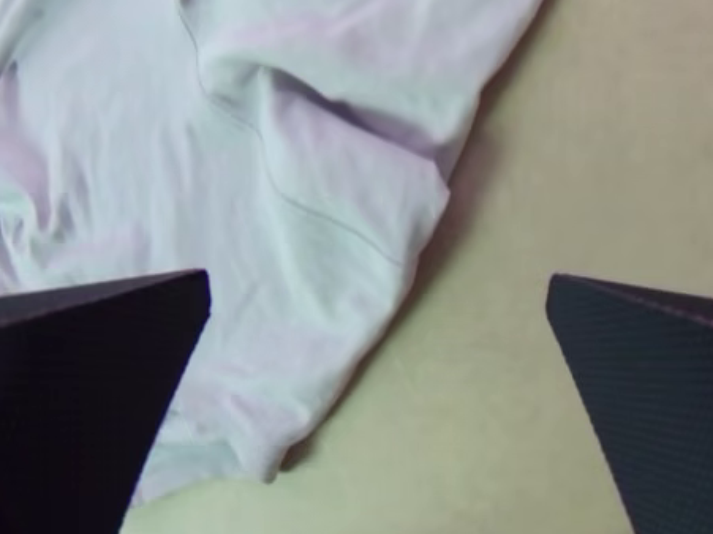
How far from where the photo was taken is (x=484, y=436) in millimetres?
223

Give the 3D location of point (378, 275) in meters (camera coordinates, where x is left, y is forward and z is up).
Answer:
(-0.009, 0.219, -0.004)

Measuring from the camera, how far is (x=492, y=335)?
0.212 meters

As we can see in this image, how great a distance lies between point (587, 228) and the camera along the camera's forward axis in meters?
0.187

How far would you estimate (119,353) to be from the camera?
0.258 ft

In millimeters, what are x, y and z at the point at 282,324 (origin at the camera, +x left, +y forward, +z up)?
(35, 259, -28)

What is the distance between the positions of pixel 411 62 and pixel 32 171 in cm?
30.7

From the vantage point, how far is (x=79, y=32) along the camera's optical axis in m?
0.296

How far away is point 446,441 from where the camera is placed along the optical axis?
0.232 meters

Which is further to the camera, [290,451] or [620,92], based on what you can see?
[290,451]

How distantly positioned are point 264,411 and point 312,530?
3.19 inches

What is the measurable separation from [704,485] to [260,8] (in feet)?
0.778

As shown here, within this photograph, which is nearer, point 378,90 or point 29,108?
point 378,90

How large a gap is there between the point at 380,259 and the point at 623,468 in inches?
5.61

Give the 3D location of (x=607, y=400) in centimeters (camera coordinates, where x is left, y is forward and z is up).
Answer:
(-4.3, 8.7, -2.5)

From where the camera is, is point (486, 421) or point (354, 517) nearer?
point (486, 421)

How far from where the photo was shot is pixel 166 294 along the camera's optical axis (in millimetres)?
92

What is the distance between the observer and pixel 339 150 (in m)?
0.211

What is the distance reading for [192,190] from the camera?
27.3 cm

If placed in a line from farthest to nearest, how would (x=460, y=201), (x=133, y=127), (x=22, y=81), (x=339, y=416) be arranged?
(x=22, y=81)
(x=133, y=127)
(x=339, y=416)
(x=460, y=201)

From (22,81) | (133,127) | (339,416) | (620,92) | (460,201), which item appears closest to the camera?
(620,92)

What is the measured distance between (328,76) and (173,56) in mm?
104

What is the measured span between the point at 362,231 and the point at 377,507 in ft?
0.477
